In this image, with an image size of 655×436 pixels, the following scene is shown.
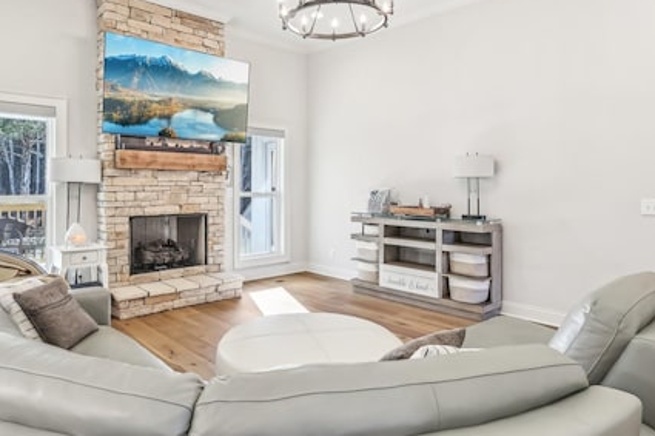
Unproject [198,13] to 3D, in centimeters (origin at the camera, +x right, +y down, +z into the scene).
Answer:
(-134, -212, 463)

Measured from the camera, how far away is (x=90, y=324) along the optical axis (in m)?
2.26

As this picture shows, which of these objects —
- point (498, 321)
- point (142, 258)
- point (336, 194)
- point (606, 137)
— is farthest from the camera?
point (336, 194)

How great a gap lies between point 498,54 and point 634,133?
4.36ft

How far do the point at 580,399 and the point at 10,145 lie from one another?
177 inches

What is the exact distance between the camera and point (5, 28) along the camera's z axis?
146 inches

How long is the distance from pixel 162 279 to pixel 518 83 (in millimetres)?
3824

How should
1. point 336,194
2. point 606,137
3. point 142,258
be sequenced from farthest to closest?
point 336,194 → point 142,258 → point 606,137

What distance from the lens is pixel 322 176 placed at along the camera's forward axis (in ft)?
20.1

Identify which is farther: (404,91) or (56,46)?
(404,91)

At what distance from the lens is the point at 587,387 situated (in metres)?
1.14

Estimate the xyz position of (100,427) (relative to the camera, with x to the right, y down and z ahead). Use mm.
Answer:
(-408, 374, 845)

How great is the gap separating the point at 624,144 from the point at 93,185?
4.51m

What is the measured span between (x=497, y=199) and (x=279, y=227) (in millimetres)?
2753

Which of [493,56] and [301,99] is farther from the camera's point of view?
[301,99]

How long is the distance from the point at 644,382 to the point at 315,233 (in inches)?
194

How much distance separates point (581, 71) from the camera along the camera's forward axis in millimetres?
3883

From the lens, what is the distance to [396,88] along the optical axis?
5.22 metres

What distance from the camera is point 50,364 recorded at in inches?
38.7

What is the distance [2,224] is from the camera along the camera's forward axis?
12.9 ft

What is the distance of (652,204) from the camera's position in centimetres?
363

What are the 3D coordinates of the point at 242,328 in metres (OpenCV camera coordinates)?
(-0.48, 0.61, 2.65)
